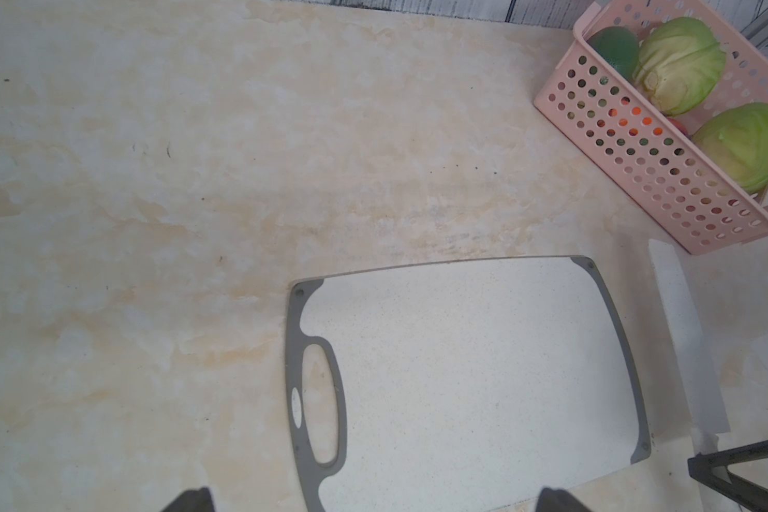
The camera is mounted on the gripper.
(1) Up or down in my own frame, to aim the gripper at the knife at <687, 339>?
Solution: Down.
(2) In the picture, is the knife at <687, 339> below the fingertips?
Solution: No.
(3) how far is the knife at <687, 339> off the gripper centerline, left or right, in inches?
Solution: 12.2in right.
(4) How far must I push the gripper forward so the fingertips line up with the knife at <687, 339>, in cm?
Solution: 21.2cm.
